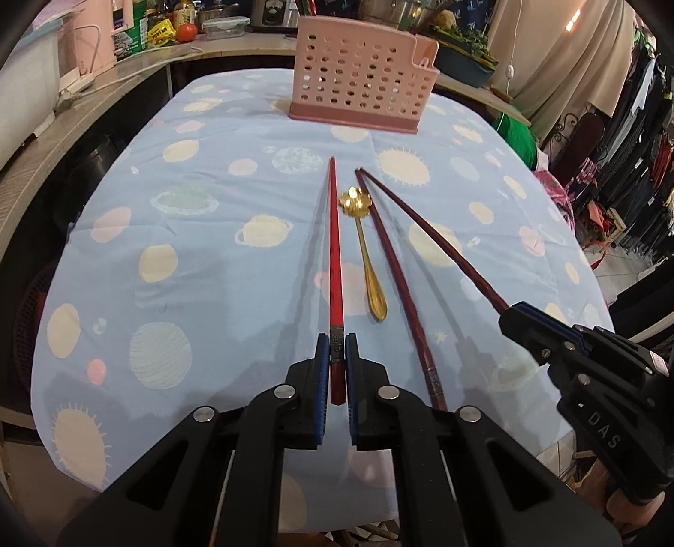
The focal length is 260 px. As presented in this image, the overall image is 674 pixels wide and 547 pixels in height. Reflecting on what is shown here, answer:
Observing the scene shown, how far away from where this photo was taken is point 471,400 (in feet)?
0.507

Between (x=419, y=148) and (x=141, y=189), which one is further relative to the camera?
(x=419, y=148)

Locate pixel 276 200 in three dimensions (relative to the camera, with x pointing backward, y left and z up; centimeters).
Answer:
(-21.9, 5.3, 6.3)

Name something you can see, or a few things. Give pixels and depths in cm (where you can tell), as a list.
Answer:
- red chopstick (335,260)
- desk (121,250): 16.6 cm
- dark chopstick (405,294): 18.8 cm
- pink basket (358,80): 26.1 cm
- gold spoon (366,255): 20.4 cm

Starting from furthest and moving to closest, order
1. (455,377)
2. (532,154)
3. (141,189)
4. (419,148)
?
1. (532,154)
2. (419,148)
3. (141,189)
4. (455,377)

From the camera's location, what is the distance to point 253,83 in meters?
0.373

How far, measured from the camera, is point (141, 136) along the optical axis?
0.826 feet

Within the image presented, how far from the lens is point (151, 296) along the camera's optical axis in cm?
15.5

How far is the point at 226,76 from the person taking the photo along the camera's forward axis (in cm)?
39.2

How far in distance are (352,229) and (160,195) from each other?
0.608 feet

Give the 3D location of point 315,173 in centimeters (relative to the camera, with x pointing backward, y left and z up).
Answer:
(-24.6, 2.1, 9.8)

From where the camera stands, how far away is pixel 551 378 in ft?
0.309

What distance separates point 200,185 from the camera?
0.216 meters

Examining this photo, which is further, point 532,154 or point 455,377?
point 532,154

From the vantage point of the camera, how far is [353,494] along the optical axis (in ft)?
0.375

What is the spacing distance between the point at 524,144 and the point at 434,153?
86.8 cm

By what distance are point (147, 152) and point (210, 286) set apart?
22.1 centimetres

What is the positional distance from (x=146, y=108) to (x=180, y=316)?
65.1 cm
